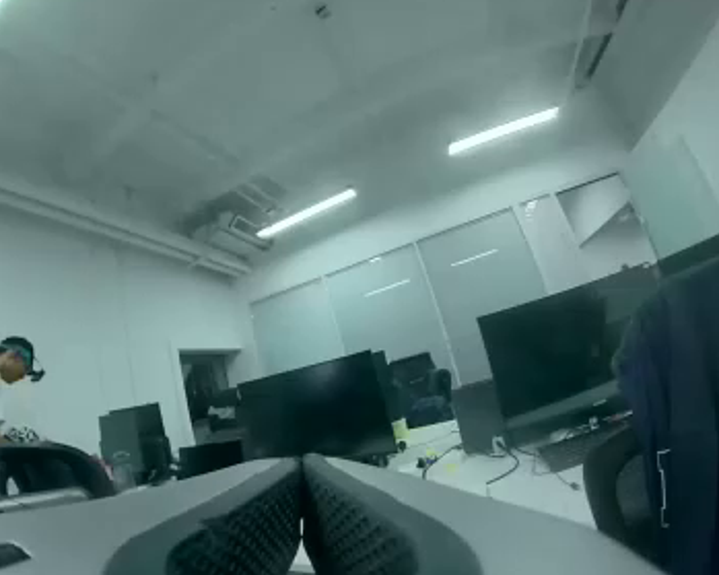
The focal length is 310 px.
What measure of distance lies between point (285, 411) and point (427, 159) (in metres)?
3.903

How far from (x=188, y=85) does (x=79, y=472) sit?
300.7 centimetres

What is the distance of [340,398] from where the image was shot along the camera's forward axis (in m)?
1.117

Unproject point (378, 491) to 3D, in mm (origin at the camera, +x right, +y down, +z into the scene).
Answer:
(7, 55, 76)

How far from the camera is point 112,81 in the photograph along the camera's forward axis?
1.776 metres

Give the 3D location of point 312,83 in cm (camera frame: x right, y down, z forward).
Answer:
(-40.0, -202.1, 278.1)

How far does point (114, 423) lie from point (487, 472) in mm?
2018

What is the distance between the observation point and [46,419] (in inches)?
62.37

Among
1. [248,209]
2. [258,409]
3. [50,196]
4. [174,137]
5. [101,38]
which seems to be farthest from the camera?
[248,209]

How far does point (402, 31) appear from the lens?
2553 millimetres

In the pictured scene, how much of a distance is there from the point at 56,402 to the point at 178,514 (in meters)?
3.044

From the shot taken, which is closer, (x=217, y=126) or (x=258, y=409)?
(x=258, y=409)

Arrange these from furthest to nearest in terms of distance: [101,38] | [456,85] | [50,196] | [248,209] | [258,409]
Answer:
1. [248,209]
2. [456,85]
3. [50,196]
4. [101,38]
5. [258,409]

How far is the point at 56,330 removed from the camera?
1937 millimetres

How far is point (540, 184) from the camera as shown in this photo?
12.098ft

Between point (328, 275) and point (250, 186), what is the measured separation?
1578 millimetres

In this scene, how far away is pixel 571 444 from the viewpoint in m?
0.827

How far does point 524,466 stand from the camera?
848mm

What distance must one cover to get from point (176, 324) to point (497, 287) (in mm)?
3858

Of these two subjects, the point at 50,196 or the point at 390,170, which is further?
the point at 390,170

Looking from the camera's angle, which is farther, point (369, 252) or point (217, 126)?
point (369, 252)

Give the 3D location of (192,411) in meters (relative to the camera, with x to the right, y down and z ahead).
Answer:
(-2.024, 1.542, 3.327)

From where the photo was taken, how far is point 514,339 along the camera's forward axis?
0.980m
